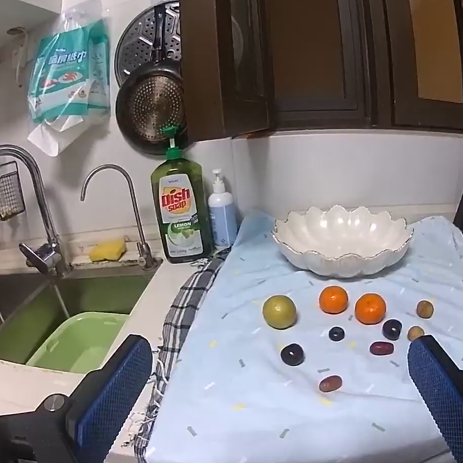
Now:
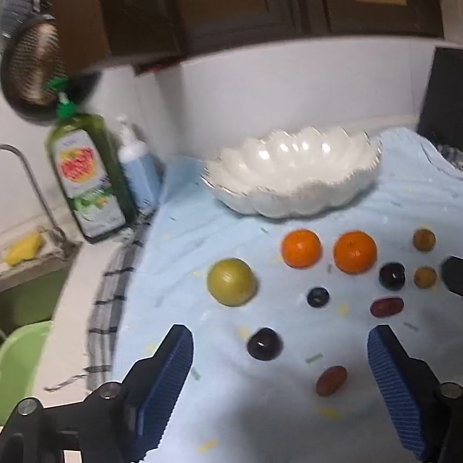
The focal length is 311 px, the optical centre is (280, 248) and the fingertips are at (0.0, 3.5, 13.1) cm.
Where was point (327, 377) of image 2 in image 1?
[327, 381]
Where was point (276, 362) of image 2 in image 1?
[297, 367]
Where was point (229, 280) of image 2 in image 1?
[278, 310]
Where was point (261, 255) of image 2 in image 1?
[304, 299]
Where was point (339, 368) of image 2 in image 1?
[337, 377]
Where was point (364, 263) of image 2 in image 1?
[374, 317]
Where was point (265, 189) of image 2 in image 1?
[316, 253]
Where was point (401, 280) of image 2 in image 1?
[397, 333]
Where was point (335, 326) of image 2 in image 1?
[343, 354]
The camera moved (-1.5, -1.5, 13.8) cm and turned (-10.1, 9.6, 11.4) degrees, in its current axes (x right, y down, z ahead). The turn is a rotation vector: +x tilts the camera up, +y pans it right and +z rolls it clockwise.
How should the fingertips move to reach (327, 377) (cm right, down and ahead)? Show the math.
Match in image 1: (327, 381)
Lens distortion: large, but it mostly cancels out here
With the camera's turn undone = (327, 381) rotated by (10.1, -9.6, -11.4) degrees = (292, 313)
Shift in y = 313 - 377 = -64 px
Pixels from centre = 313 - 248 = 65 px
Depth = (focal length * move down - pixels from centre * move ahead) / shift = (311 * (-1.5) - 65 * 13.8) / (-64) = (-466.5 - 897) / (-64) = -1363.5 / (-64) = 21.3 cm
Right of the camera: about 3.5 cm
Down from the camera: about 9.5 cm
From the fingertips = (right, down, depth) - fingertips = (3.5, 9.5, 21.3) - (0.0, 3.5, 13.1) = (3.5, 6.0, 8.2) cm
Between the fingers? no
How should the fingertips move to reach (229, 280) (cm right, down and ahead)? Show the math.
Match in image 1: (278, 310)
Lens distortion: small
With the camera's turn undone = (278, 310) rotated by (10.1, -9.6, -11.4) degrees = (233, 259)
Shift in y = 259 - 280 = -21 px
Pixels from centre = 259 - 248 = 11 px
Depth = (focal length * move down - pixels from centre * move ahead) / shift = (311 * (-1.5) - 11 * 13.8) / (-21) = (-466.5 - 151.8) / (-21) = -618.3 / (-21) = 29.4 cm
Right of the camera = (x - centre x) * depth / focal length = (229 - 280) * 29.4 / 311 = -4.8 cm
Down from the camera = (y - centre y) * depth / focal length = (280 - 248) * 29.4 / 311 = 3.0 cm
From the fingertips = (right, down, depth) - fingertips = (-4.8, 3.0, 29.4) - (0.0, 3.5, 13.1) = (-4.8, -0.5, 16.3) cm
Between the fingers? no
